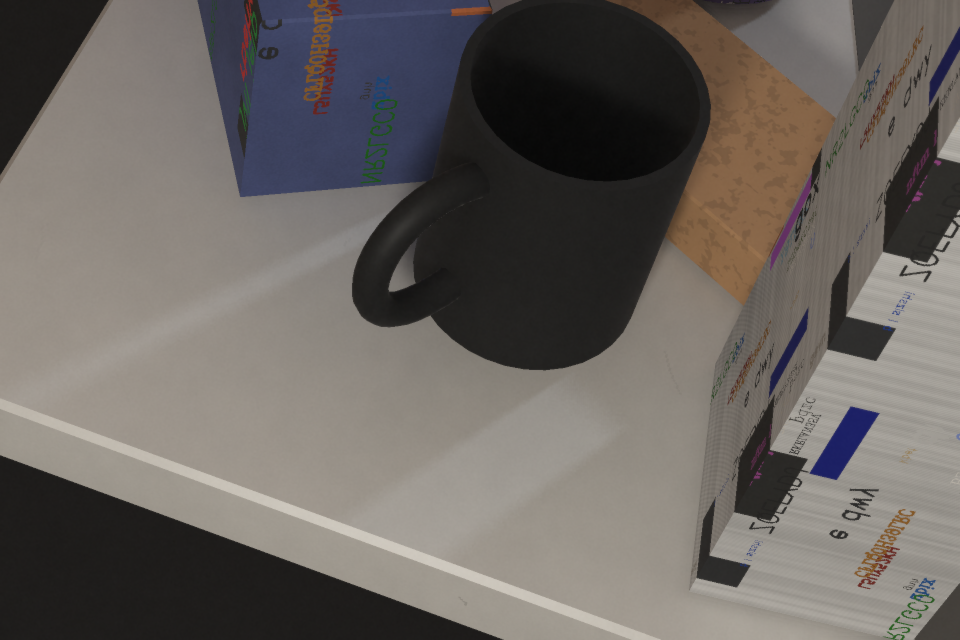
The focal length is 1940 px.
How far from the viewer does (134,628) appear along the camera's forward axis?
123.9cm

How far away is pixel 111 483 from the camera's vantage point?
0.543 m

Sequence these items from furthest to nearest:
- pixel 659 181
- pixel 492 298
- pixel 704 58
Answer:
pixel 704 58, pixel 492 298, pixel 659 181

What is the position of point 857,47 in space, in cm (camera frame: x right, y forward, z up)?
(12.9, 66.2, 9.3)

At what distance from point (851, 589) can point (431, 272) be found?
0.147m

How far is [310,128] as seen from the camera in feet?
1.841

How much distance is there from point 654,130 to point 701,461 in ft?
0.313

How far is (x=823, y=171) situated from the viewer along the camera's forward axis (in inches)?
19.05

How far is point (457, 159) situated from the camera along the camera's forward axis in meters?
0.518

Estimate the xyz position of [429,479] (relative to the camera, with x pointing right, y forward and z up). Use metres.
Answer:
(-0.014, 0.537, -0.044)

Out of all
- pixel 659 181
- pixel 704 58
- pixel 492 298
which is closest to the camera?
pixel 659 181

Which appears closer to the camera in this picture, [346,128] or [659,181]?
[659,181]

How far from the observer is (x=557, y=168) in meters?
0.589

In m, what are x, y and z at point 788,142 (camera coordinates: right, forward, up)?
(0.095, 0.599, 0.055)

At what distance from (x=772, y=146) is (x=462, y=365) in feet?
0.398

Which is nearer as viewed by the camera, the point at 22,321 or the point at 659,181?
the point at 659,181

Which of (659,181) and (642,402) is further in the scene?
(642,402)

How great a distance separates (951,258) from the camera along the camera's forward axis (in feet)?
1.316

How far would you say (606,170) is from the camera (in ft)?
1.903

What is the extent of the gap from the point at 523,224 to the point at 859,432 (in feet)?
0.356

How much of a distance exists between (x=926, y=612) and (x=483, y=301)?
14.7 centimetres

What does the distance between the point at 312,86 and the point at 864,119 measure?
0.549 feet

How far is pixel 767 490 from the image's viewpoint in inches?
19.01
